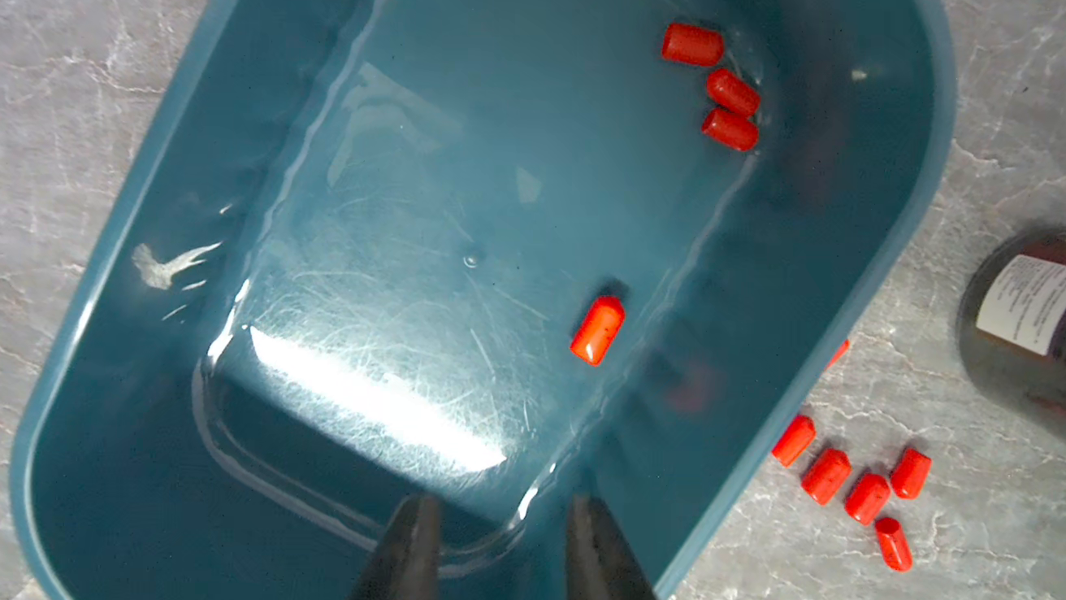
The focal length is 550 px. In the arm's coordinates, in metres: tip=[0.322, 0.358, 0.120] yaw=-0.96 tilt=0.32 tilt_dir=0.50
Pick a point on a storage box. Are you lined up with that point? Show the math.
Storage box: at (110, 392)
Spot straight below the gripper: (491, 326)
Error right in the picture ≈ -0.111 m
Error up in the picture ≈ -0.005 m
Picture right, in the arm's axes = (cos(yaw), sin(yaw)) = (cos(-0.96), sin(-0.96)) = (0.574, -0.819)
Picture up, in the arm's axes = (-sin(yaw), cos(yaw)) = (0.819, 0.574)
Move = error right · picture right + error up · picture up = -0.111 · (0.574, -0.819) + (-0.005) · (0.819, 0.574) = (-0.068, 0.088) m
New position = tip + move = (0.322, 0.358) + (-0.068, 0.088) = (0.254, 0.446) m
Length of the move = √((-0.068)² + 0.088²) = 0.111 m
Lined up (within 0.02 m)? 0.111 ≥ 0.02, so no
